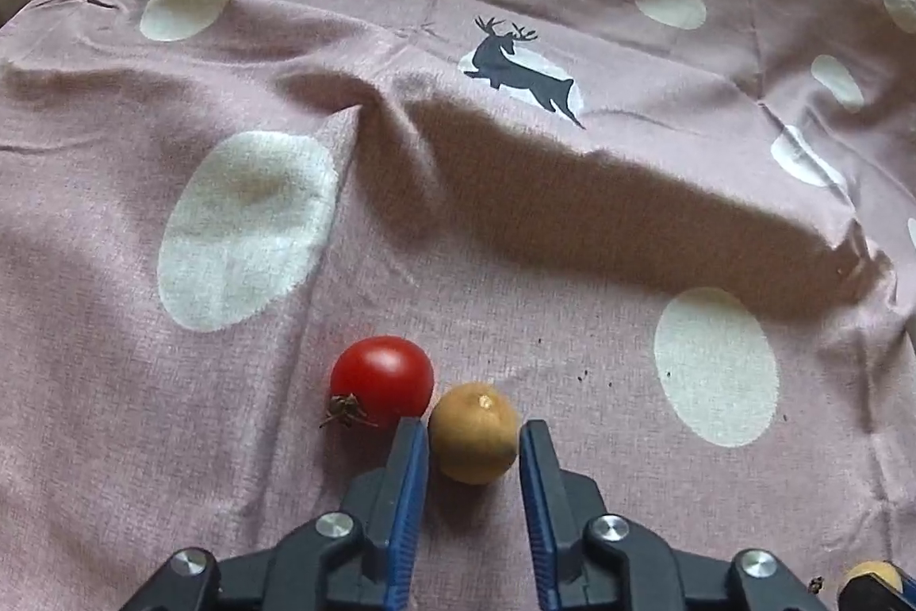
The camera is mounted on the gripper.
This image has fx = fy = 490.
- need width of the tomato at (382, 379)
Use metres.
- 0.028 metres.
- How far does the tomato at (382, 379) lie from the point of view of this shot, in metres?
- 0.124 metres.
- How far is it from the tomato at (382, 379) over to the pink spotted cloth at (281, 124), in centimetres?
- 9.6 centimetres.
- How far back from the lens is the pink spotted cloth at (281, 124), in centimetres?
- 15.0 centimetres.
